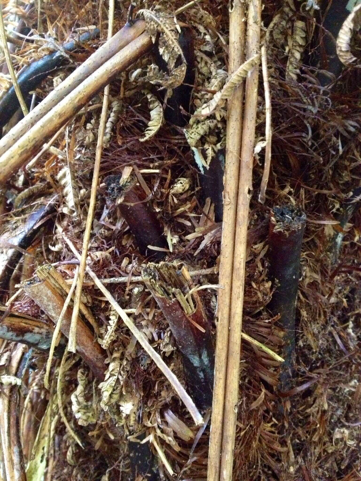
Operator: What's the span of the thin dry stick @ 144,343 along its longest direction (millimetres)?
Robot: Approximately 168 mm
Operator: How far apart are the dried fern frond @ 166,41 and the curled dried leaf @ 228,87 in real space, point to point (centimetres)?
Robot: Approximately 5.8 cm
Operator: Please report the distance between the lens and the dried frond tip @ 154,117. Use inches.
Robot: Approximately 13.8 in
